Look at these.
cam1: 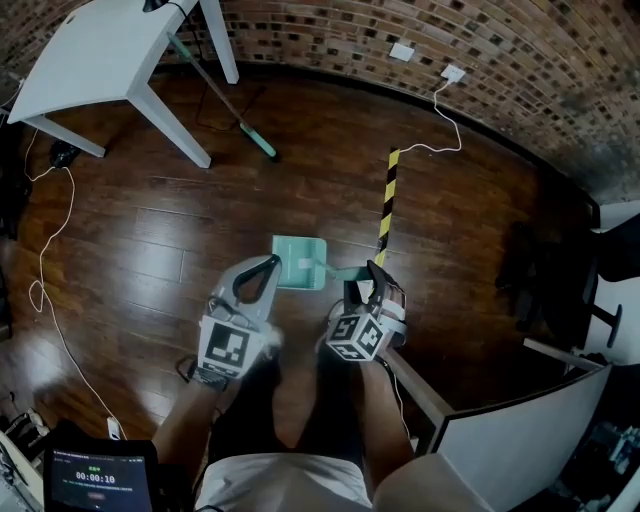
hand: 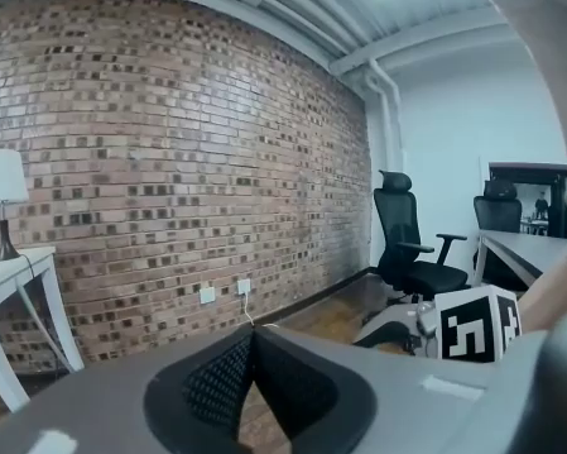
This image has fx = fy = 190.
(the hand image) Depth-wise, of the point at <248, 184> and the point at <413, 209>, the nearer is the point at <248, 184>.
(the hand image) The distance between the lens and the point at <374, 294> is 190 centimetres.
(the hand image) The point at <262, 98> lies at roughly 120 centimetres from the camera.
